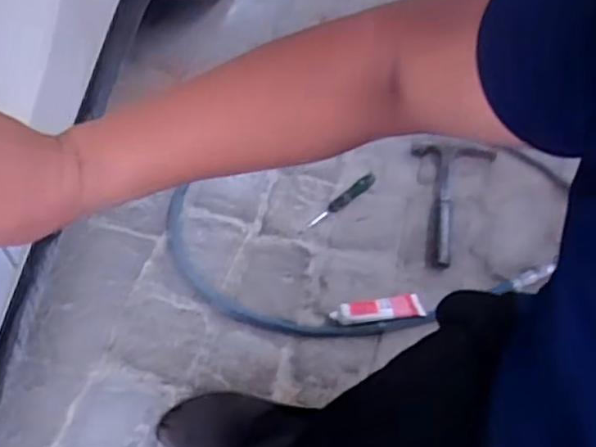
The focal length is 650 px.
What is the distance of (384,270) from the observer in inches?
42.39

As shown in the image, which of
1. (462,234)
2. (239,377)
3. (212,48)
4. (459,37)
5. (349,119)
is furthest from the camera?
(212,48)

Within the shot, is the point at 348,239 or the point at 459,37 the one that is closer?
the point at 459,37

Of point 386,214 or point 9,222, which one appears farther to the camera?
point 386,214

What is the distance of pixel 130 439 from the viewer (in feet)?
3.072

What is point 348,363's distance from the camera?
981 mm

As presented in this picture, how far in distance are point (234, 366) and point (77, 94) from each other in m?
1.071

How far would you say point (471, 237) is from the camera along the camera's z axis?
1.077 meters

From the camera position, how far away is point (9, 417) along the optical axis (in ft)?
3.139

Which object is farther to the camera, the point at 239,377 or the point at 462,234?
the point at 462,234

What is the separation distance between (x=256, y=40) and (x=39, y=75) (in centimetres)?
55.9

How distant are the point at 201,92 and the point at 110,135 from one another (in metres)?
0.069

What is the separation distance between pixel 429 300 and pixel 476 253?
4.97 inches

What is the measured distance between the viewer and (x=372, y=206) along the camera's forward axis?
3.727ft

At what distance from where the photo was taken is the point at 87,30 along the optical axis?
160.7cm

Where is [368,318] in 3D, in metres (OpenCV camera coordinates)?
(0.108, 0.145, 0.998)

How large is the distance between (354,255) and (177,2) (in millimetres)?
641

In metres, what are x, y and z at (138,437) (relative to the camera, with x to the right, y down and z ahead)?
(-0.221, 0.299, 0.938)

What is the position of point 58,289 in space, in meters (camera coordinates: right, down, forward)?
(-0.369, 0.102, 1.040)

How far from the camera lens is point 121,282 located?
3.514 feet

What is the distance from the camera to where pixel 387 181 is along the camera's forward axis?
115.2 centimetres

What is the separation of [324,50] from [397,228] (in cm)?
67.9

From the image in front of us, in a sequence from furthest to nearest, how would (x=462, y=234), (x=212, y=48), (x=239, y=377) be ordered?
(x=212, y=48) > (x=462, y=234) > (x=239, y=377)
